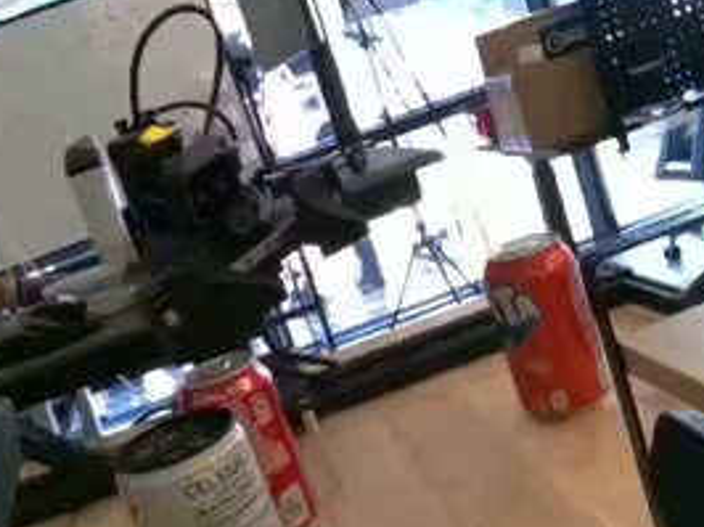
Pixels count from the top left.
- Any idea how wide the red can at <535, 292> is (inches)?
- 2.5 in
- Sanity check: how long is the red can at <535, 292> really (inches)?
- 4.9 in
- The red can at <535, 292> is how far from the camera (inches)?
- 23.3 in
